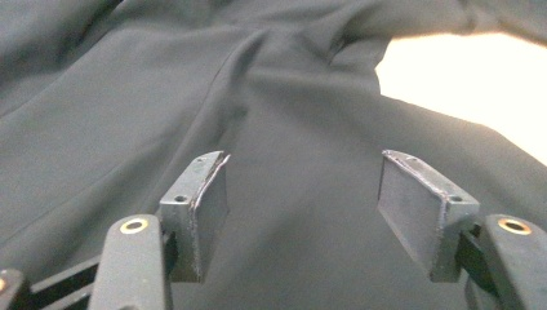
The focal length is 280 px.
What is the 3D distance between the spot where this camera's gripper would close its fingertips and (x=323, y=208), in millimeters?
53

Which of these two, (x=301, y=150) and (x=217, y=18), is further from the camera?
(x=217, y=18)

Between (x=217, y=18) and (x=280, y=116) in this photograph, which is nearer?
(x=280, y=116)

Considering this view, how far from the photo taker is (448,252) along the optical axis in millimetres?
70

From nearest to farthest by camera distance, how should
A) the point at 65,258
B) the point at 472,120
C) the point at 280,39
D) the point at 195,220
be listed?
the point at 195,220 < the point at 65,258 < the point at 472,120 < the point at 280,39

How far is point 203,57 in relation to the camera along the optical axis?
0.732 feet

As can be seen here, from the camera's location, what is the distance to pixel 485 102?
0.191 meters

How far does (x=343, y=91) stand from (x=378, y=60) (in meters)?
0.052

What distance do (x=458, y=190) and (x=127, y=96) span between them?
0.218 m

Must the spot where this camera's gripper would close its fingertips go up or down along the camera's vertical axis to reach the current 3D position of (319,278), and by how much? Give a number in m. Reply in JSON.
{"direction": "down", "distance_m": 0.054}

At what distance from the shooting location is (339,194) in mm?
161

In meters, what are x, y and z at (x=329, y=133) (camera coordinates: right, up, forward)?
(0.037, 0.013, 0.181)

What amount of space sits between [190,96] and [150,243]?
15.5 cm

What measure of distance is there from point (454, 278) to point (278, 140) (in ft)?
0.408

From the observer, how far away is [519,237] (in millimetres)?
59

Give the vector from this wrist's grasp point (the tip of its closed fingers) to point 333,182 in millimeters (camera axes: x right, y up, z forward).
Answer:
(25, -10, 52)

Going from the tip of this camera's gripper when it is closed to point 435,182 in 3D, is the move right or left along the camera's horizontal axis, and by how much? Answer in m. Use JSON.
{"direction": "right", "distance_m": 0.034}

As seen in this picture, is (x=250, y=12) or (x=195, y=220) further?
(x=250, y=12)

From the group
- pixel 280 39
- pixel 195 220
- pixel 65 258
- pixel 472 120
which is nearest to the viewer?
pixel 195 220

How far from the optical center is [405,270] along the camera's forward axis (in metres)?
0.137

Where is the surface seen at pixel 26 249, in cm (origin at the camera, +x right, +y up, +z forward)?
(-13.3, -5.2, 15.0)

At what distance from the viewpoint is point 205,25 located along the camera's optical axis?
244mm

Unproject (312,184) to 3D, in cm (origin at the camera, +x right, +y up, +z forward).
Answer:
(2.4, -1.7, 16.4)

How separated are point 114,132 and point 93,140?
1.4cm

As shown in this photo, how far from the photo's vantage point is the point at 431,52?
8.79 inches

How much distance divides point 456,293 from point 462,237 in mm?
62

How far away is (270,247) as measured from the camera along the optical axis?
0.479 feet
